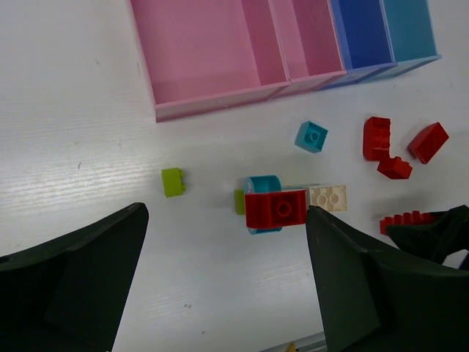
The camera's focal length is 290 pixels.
**What's the minimum gripper opening that fits around the cyan cube in centimetres?**
3.6

**What's the depth of the cyan cube in this frame in centimetres?**
39.1

